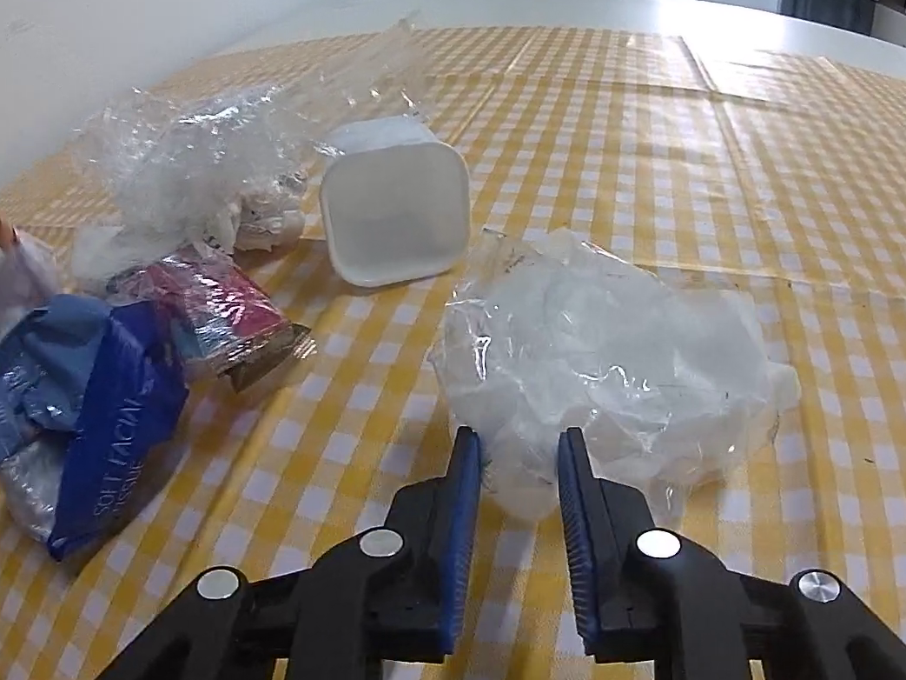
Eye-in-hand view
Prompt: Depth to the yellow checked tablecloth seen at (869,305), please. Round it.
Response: Looks like 8 inches.

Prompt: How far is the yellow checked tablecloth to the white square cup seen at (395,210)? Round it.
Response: The distance is about 9 inches.

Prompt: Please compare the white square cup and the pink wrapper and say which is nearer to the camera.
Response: Pretty sure it's the pink wrapper.

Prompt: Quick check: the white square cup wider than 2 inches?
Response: yes

